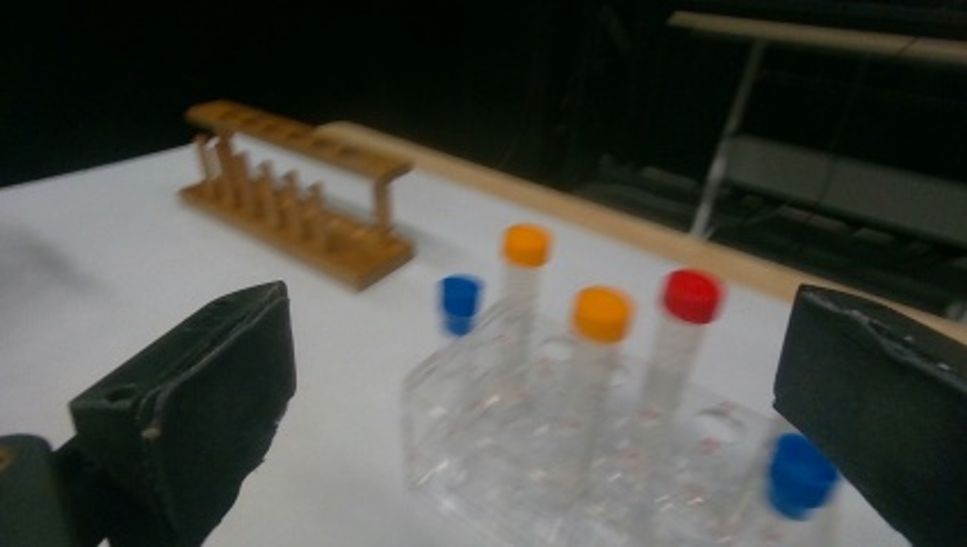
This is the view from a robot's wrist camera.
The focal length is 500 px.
The red cap at (694, 290) less wide than 35 millimeters?
yes

The blue cap at (461, 288) — depth? I need it in millimetres. Roughly is fine. Just the number.
184

How long is the blue cap at (461, 288) please? I need it in millimetres. Roughly is fine. Just the number.
22

Determine the physical width of the blue cap at (461, 288). I need it in millimetres. Roughly is fine. Just the number.
13

